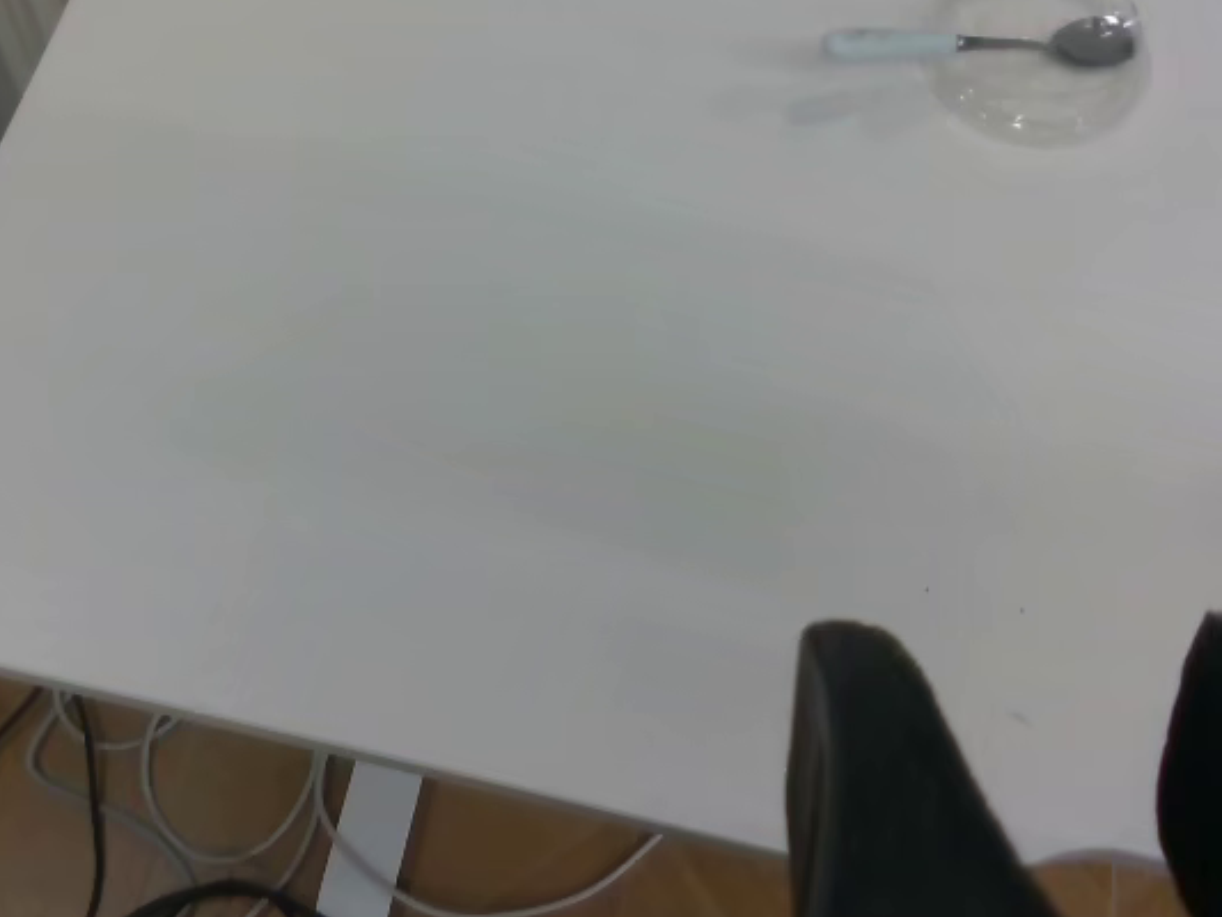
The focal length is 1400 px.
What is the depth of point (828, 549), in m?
0.492
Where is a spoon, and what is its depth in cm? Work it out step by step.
Position in the image: (1097, 40)
Edges: (824, 42), (1136, 42)
Apparent span = 1136 − 824 = 312 px
True span ≈ 12.6 cm
Distance = focal length × true span ÷ apparent span = 1400 × 12.6 ÷ 312 = 56.5 cm
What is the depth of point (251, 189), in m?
0.562
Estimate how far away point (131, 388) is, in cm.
52.6
